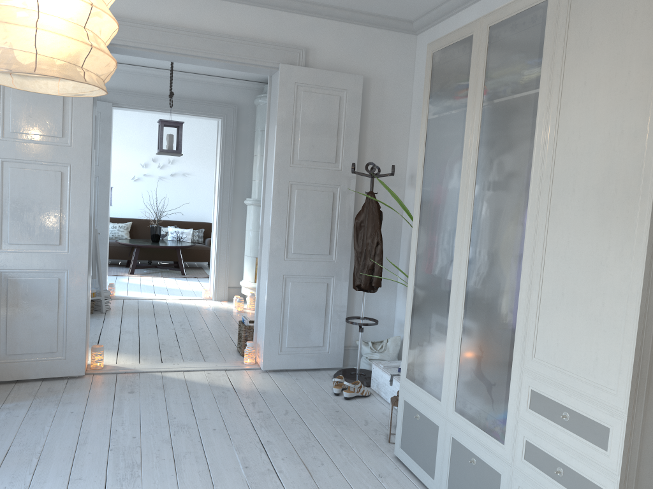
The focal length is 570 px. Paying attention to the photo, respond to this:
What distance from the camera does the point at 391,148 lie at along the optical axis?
182 inches

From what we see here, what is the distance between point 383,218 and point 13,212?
2.69 metres

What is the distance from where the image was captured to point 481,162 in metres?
4.83

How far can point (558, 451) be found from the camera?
1898 mm

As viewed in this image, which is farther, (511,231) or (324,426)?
(511,231)

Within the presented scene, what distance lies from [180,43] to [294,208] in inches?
56.0

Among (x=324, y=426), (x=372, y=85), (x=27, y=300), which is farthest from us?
(x=372, y=85)

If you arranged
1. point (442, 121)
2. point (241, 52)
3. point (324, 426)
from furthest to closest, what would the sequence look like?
point (442, 121) → point (241, 52) → point (324, 426)

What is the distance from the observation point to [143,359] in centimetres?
453

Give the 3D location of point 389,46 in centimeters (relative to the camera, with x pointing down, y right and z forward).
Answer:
(-167, 50, 452)

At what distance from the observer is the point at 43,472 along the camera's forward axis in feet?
8.63

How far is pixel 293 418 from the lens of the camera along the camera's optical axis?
3.51 meters

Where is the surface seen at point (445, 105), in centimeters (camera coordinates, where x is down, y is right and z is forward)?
(-144, 115, 545)

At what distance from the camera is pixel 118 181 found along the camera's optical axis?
10515 mm

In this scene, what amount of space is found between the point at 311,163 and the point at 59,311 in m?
2.08

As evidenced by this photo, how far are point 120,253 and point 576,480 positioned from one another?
9054 mm

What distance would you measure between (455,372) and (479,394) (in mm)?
1898

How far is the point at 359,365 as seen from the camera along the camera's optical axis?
4.36 metres

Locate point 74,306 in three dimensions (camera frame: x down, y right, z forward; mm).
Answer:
(357, -1736, 3901)

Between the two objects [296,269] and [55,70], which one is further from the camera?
[296,269]

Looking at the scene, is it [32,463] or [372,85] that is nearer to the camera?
[32,463]

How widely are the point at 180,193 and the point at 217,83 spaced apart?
13.9 feet

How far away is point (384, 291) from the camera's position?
474cm
